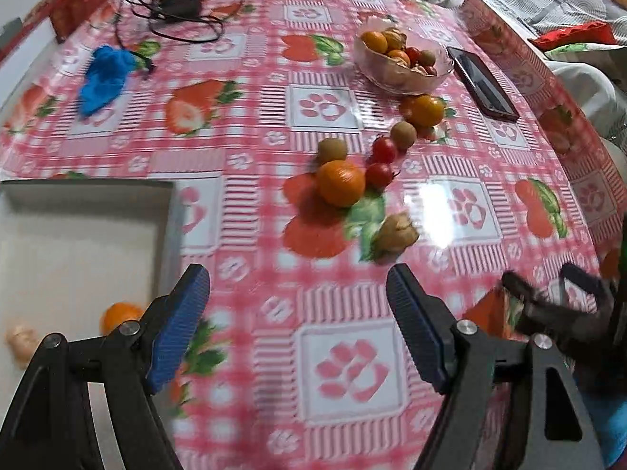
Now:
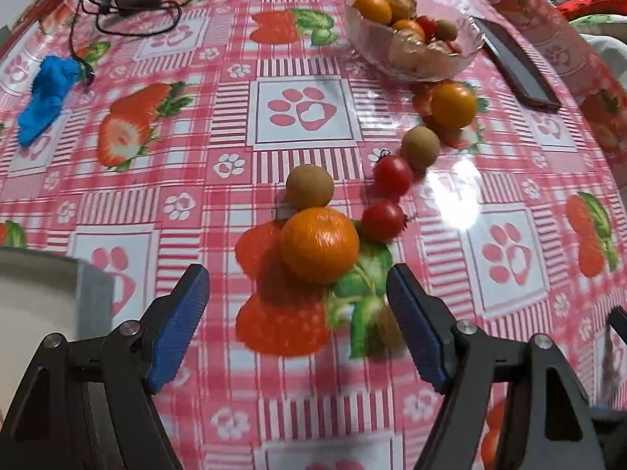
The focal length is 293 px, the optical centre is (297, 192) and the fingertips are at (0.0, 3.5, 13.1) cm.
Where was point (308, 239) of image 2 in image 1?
[336, 175]
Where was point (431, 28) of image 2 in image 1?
[415, 57]
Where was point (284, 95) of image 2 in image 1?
[310, 97]
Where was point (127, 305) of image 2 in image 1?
[198, 225]
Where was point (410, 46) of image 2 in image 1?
[399, 69]
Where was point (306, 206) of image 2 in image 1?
[331, 159]
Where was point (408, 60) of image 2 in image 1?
[397, 78]
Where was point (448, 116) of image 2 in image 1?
[423, 117]
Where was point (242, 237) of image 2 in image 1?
[286, 181]
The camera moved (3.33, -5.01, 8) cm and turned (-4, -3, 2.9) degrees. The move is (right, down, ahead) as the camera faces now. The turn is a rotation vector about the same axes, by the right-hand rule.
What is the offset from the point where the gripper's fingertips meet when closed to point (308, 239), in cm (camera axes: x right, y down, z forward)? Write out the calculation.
Same point in image 1: (336, 175)
Lens distortion: small
Corrected for the turn = (336, 175) rotated by (4, 3, -2.9) degrees = (351, 152)
Disparity in y = 152 - 239 = -87 px
Pixels from centre = 152 - 192 = -40 px
Depth = (focal length · move down - pixels from centre · move ahead) / disparity = (293 · (-5.01) - (-40) · 8) / (-87) = (-1467.93 - (-320)) / (-87) = -1147.93 / (-87) = 13.2 cm
Right of the camera = (x - centre x) · depth / focal length = (308 - 297) · 13.2 / 293 = 0.5 cm
Down from the camera = (y - centre y) · depth / focal length = (239 - 192) · 13.2 / 293 = 2.1 cm
Offset = (right, down, depth) - fingertips = (0.5, 2.1, 13.2) - (0.0, 3.5, 13.1) = (0.5, -1.4, 0.1) cm
Between the fingers? maybe
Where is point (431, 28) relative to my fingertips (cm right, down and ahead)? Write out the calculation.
Same point in image 1: (415, 57)
Lens distortion: too large to triangulate
Depth by eye ≈ 21.3 cm
Right of the camera ≈ 12.1 cm
Down from the camera ≈ -14.8 cm
Offset = (right, down, depth) - fingertips = (12.1, -14.8, 21.3) - (0.0, 3.5, 13.1) = (12.1, -18.3, 8.2) cm
Between the fingers? no
